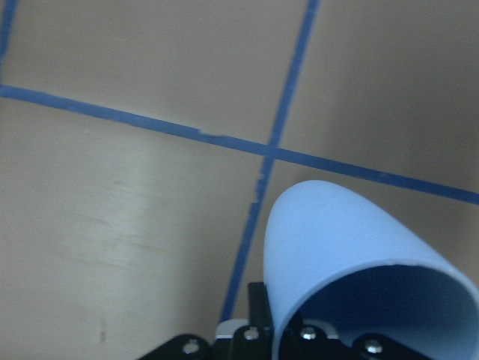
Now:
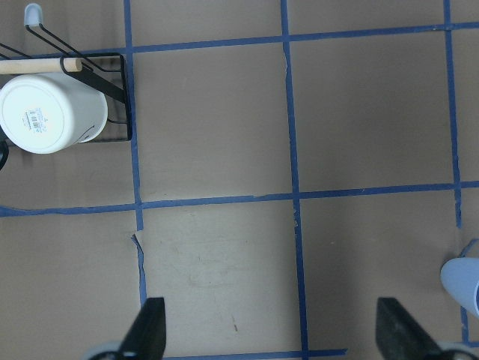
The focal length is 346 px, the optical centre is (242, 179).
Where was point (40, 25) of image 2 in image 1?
out of view
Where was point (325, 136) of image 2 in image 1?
[281, 48]
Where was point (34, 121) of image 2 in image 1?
out of view
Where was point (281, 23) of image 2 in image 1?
out of view
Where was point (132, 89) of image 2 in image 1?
out of view
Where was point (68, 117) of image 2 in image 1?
out of view
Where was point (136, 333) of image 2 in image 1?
on the gripper
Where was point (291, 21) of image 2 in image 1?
out of view
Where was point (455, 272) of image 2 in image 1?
hidden
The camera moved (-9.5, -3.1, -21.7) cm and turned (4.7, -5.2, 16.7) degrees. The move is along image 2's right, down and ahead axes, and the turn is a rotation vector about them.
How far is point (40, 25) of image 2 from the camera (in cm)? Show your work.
Same point in image 1: out of view, so can't triangulate
Depth by eye ≈ 37.0 cm
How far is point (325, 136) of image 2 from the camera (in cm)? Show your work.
Same point in image 1: (281, 48)
Lens distortion: small
Corrected for the turn = (281, 48) rotated by (-4.7, 5.2, -16.7) degrees = (276, 68)
Parallax in y = 68 - 136 = -68 px
Pixels from centre = 68 - 179 = -111 px
Depth = (focal length * move down - pixels from centre * move ahead) / parallax = (346 * (-3.1) - (-111) * (-21.7)) / (-68) = (-1072.6 - 2408.7) / (-68) = -3481.3 / (-68) = 51.2 cm
